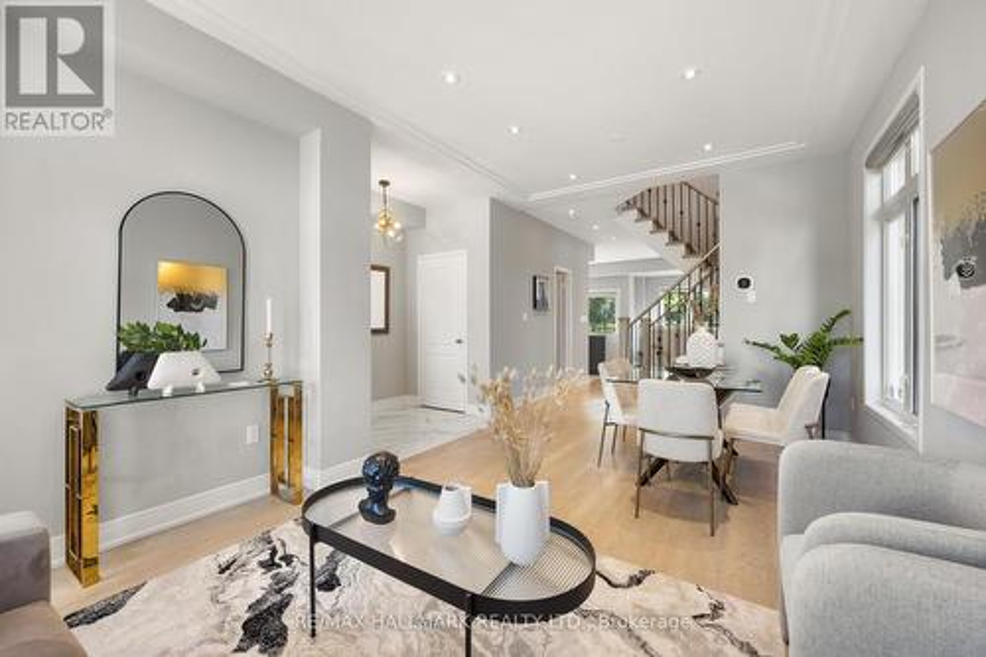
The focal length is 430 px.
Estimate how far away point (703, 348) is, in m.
3.482
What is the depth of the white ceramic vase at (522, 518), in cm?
133.9
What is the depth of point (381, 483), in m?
1.655
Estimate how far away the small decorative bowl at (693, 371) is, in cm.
333.5
